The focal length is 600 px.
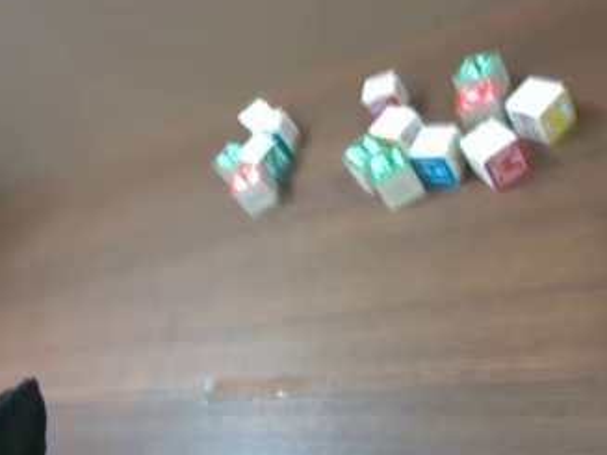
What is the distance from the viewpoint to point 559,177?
1.248 feet

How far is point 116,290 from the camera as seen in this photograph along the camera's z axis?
582 mm

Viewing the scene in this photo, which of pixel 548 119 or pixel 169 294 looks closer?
pixel 548 119

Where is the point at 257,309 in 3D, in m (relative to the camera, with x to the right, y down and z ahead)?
(-0.034, 0.061, 0.457)

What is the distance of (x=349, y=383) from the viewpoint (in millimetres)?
366

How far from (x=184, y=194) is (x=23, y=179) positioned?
0.435 m

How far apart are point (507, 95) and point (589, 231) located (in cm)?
15.4

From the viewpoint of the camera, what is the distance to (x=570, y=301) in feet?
1.053

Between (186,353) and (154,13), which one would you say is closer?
(186,353)

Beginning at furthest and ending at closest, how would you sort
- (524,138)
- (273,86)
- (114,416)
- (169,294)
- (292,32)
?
1. (273,86)
2. (292,32)
3. (169,294)
4. (114,416)
5. (524,138)

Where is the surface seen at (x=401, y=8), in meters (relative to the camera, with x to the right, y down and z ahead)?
(0.098, -0.217, 0.582)

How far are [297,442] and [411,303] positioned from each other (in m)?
0.108

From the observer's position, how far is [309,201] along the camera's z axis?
51.1 cm

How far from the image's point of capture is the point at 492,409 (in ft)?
1.007

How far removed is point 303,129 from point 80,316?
0.912 feet

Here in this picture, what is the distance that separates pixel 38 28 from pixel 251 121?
0.314 metres

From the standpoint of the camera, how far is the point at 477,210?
1.314 feet

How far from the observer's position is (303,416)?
0.368 m

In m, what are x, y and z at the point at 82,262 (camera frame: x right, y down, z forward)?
(-0.234, 0.037, 0.655)

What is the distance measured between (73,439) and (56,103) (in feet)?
1.607

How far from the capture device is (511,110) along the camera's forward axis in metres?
0.404

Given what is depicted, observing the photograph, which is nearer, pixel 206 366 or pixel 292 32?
pixel 206 366

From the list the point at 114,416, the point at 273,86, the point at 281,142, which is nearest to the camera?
the point at 114,416
